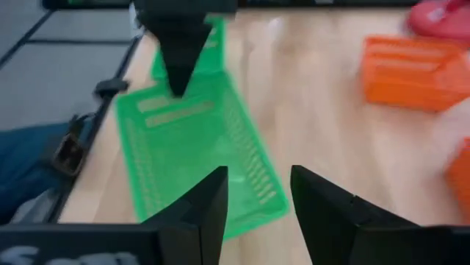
What is the distance that the fingertips are from the green basket @ column 188, row 135 (millimetres)? Leave out the unit.
Answer: 249
